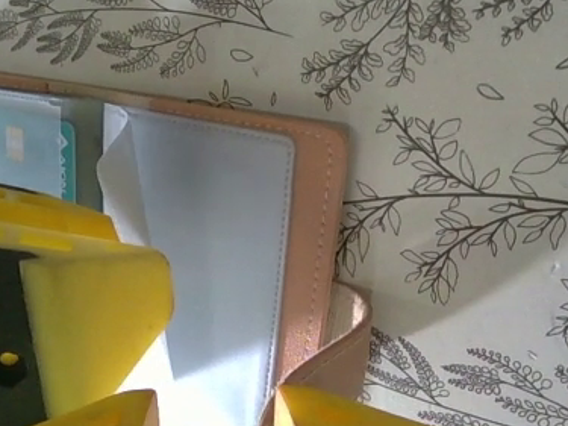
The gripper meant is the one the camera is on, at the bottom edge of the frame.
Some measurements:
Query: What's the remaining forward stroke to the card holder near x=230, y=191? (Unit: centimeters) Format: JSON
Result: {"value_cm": 7.1}
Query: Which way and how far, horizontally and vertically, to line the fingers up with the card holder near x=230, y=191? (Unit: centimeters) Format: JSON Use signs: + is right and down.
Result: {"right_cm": 0.5, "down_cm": -0.6}
